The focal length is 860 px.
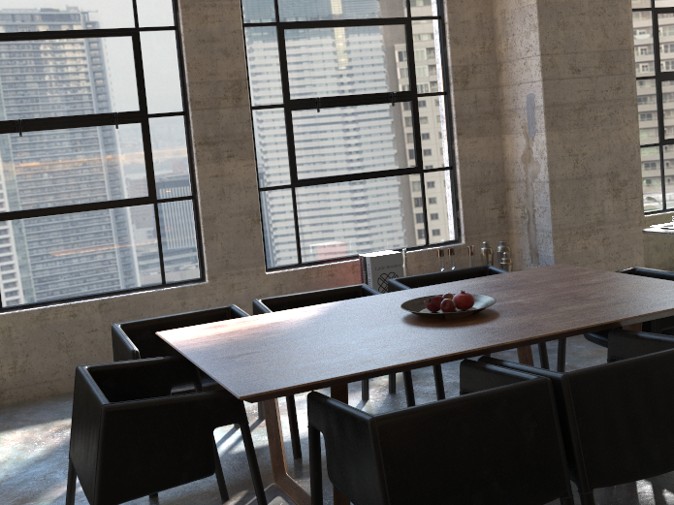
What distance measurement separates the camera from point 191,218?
636cm

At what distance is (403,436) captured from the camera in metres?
2.75

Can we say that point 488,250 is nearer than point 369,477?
No

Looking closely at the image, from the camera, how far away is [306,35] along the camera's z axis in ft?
21.7

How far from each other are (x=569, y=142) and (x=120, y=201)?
3548 millimetres

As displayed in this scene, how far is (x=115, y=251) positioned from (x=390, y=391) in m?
2.24

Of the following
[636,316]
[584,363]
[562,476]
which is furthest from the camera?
[584,363]

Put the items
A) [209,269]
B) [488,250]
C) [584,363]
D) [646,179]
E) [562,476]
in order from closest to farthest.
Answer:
[562,476], [584,363], [209,269], [488,250], [646,179]

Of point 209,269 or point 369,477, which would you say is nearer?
point 369,477

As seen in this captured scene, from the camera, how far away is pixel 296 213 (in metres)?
6.69

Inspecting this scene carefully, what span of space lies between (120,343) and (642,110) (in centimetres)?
571

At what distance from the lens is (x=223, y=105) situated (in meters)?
6.31

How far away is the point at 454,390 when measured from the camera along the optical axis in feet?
17.6

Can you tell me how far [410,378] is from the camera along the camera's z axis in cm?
465

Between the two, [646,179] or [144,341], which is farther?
[646,179]

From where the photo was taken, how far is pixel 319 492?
10.7ft

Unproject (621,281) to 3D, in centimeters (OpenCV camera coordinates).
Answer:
(143, 14, 444)

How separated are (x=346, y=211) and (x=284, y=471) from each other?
10.2ft

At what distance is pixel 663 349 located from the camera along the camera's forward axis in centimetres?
347

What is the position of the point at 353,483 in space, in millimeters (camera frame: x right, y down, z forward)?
(53, 761, 2891)

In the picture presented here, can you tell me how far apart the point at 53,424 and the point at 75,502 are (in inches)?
52.5

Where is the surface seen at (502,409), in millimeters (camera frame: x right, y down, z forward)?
(546, 517, 2904)

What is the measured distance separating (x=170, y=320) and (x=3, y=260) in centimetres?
186
